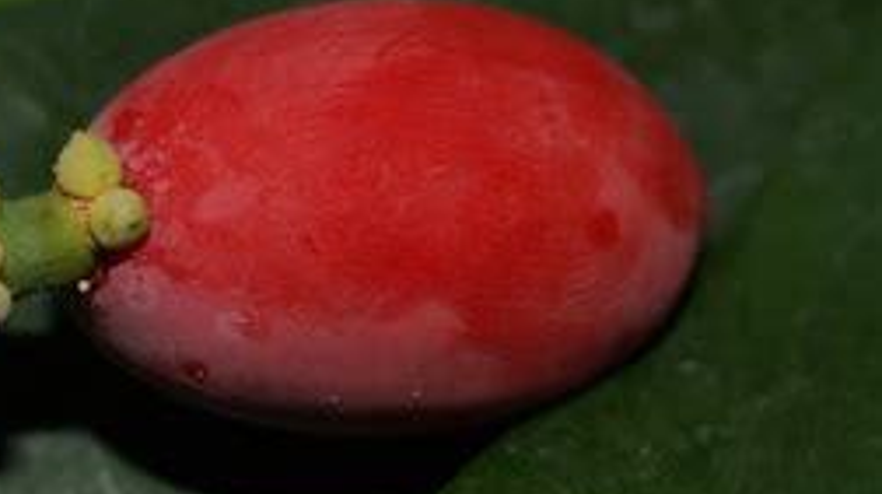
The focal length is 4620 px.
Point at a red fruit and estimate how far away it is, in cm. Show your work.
Location: (393, 218)
Opposite edges: (92, 289), (701, 197)
Apparent size = √((701 - 92)² + (289 - 197)²) = 616 px
True size ≈ 2.2 cm
Depth = focal length × true size / apparent size = 4620 × 2.2 / 616 = 16.5 cm
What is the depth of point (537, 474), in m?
0.17
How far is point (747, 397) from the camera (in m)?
0.18
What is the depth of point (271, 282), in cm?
16.6
